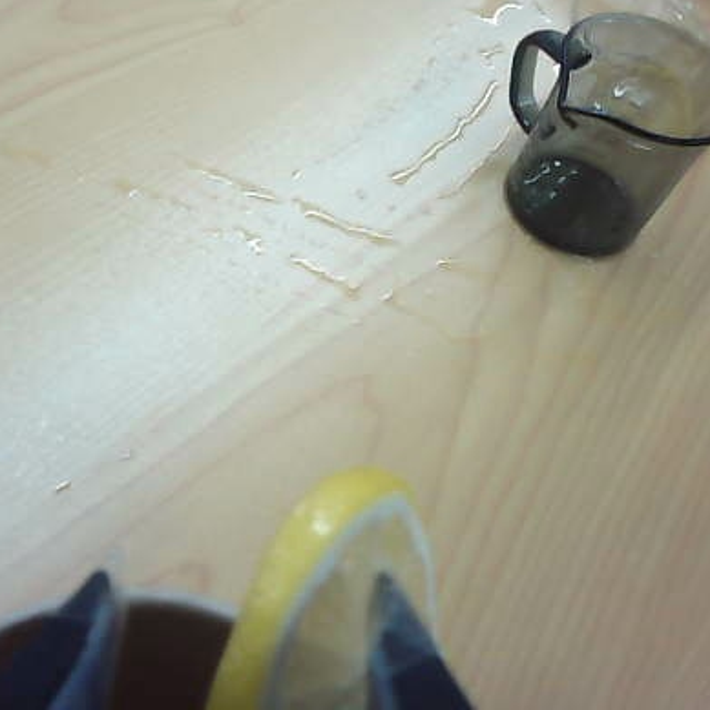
how much do we shift the wrist sideways to center the fingers on the lemon slice
0.7 centimetres right.

From the wrist camera's point of view, how high or low is the lemon slice relative to the gripper's aim?
1.4 centimetres down.

Depth reading at the lemon slice?
10.5 centimetres.

